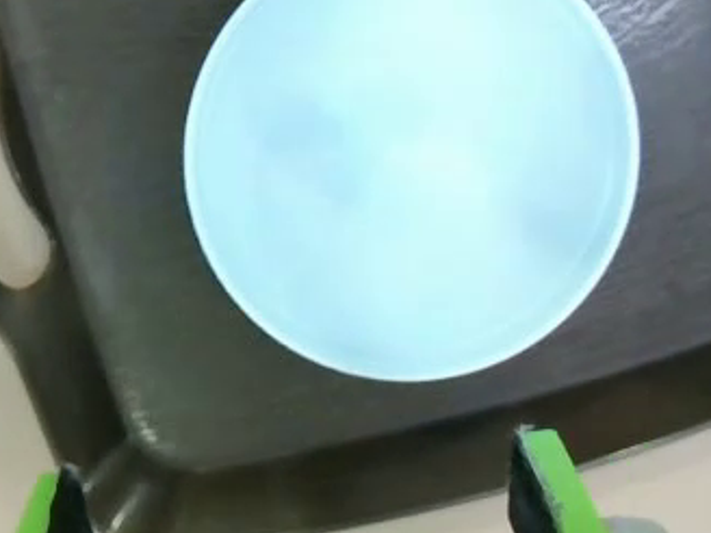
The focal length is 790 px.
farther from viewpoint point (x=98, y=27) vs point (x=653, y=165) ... Point (x=653, y=165).
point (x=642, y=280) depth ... 11.0 in.
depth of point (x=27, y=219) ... 9.3 in.
